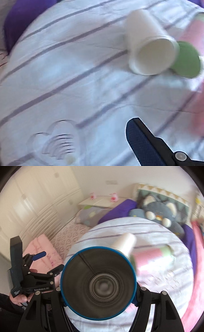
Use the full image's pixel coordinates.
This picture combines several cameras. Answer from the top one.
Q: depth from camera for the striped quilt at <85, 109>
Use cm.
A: 22.5
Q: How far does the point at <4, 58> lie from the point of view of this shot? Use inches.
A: 30.0
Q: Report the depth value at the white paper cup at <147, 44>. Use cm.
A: 23.2
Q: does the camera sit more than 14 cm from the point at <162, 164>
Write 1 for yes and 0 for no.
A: 0
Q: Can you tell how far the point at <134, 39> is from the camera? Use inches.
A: 9.4
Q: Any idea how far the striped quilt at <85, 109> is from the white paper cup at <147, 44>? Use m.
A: 0.121
